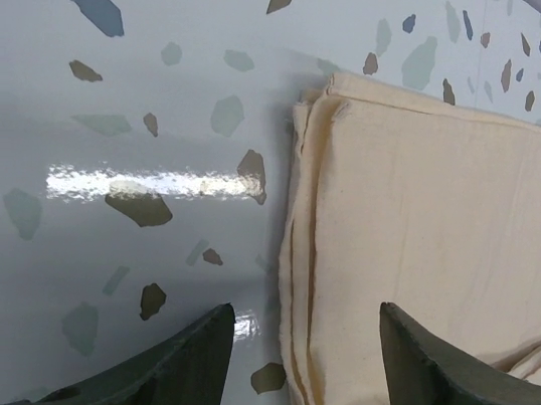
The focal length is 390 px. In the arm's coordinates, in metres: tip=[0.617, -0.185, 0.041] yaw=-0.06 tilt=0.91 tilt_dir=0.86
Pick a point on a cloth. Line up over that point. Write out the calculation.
Cloth: pixel (497, 225)
Spot straight below the gripper: (280, 297)
Gap right in the image ≈ 0.178 m
Gap up in the image ≈ 0.018 m
Image right, in the arm's axes = (cos(yaw), sin(yaw)) = (cos(-0.06), sin(-0.06)) = (0.998, -0.060)
Image up, in the arm's axes = (-sin(yaw), cos(yaw)) = (0.060, 0.998)
Move = gap right × image right + gap up × image up = 0.178 × (0.998, -0.060) + 0.018 × (0.060, 0.998) = (0.179, 0.007) m
Goal = tip + move = (0.617, -0.185) + (0.179, 0.007) = (0.796, -0.178) m
Length of the move = √(0.179² + 0.007²) = 0.179 m
Lined up before moving (within 0.02 m)? 0.179 ≥ 0.02, so no
